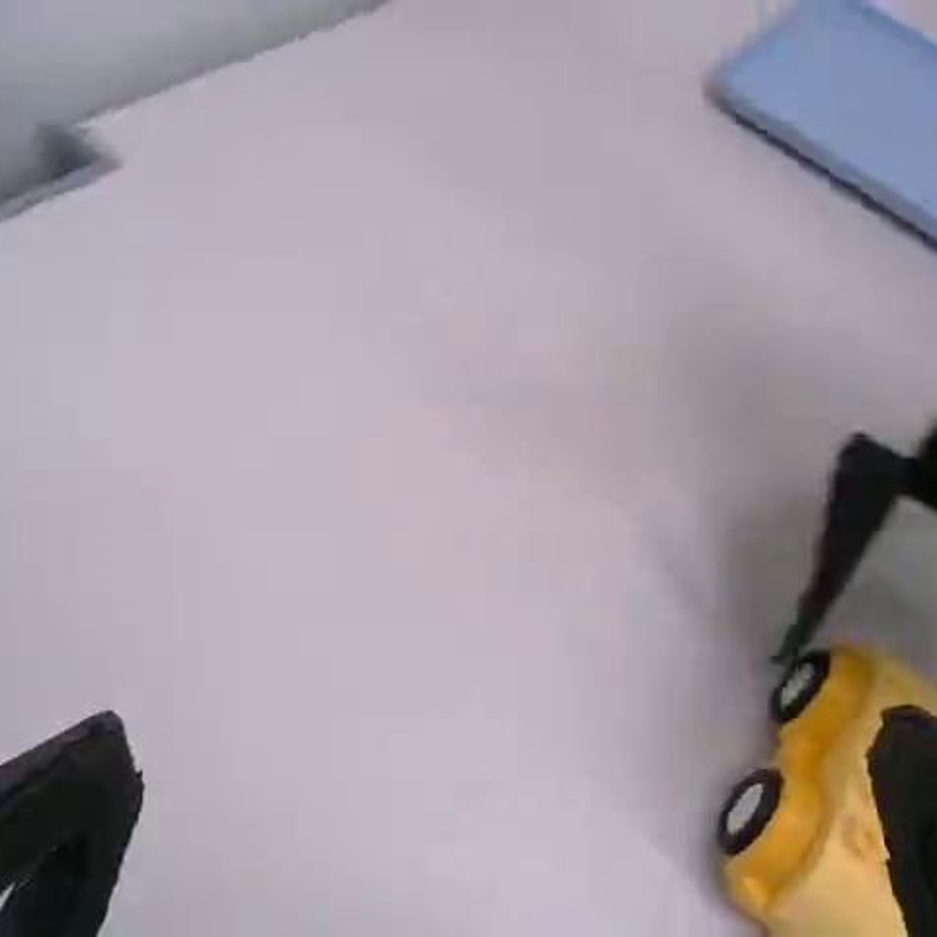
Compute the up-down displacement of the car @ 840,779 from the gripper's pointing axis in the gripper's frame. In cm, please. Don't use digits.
Down ten centimetres.
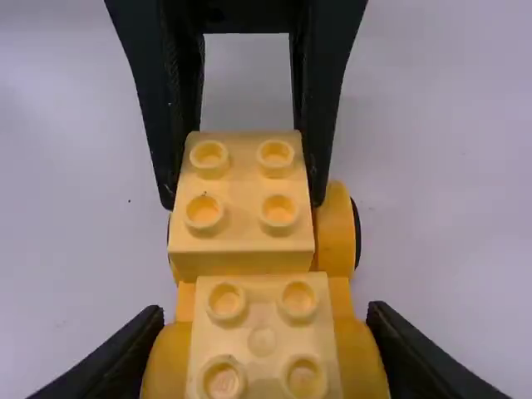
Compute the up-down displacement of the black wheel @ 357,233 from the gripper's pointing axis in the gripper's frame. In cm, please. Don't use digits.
Up two centimetres.
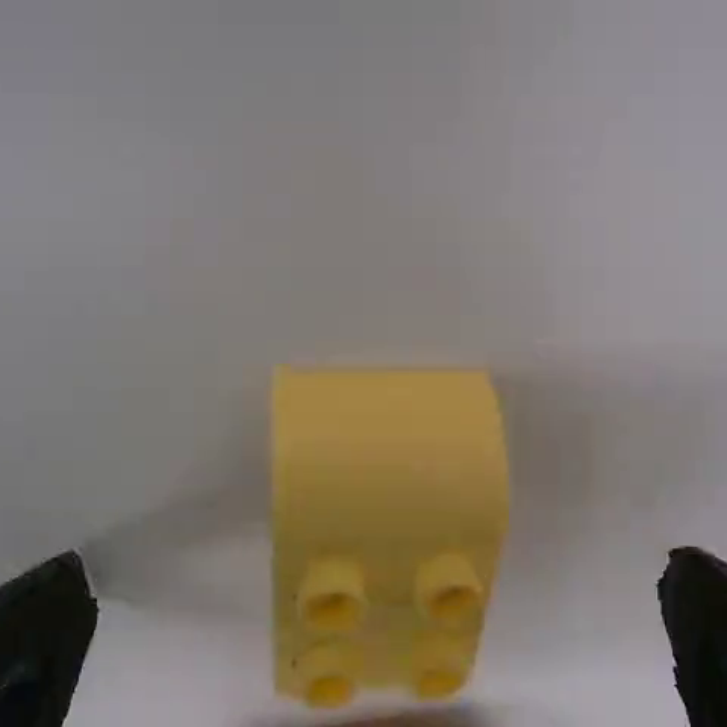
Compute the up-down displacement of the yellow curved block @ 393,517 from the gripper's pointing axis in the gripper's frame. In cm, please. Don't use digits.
Up two centimetres.
